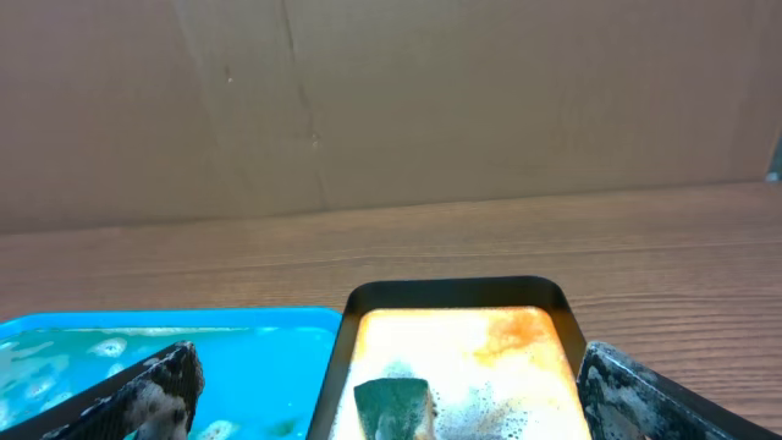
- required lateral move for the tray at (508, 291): Right
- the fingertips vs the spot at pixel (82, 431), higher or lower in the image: Higher
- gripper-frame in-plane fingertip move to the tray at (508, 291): 11.1 centimeters right / 14.2 centimeters down
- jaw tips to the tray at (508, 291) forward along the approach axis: 23.5 centimeters
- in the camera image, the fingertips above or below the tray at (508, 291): Below
